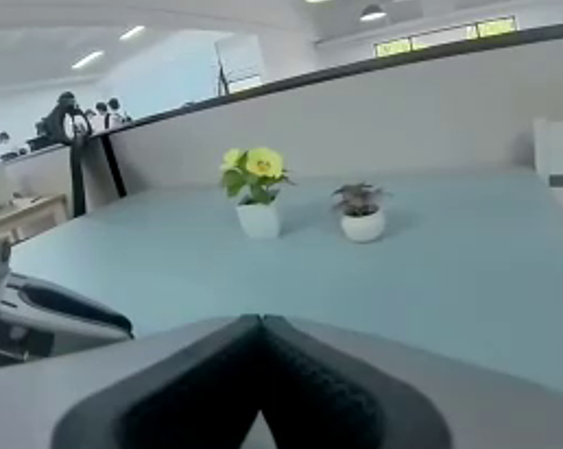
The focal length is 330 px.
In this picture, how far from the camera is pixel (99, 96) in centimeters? Depth: 489 cm.
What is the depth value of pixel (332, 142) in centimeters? Maybe 77 cm.
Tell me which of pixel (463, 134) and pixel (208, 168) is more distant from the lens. Pixel (208, 168), I'd say.
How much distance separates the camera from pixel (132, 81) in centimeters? 480 cm from the camera.
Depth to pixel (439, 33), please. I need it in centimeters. Maybe 459 cm.
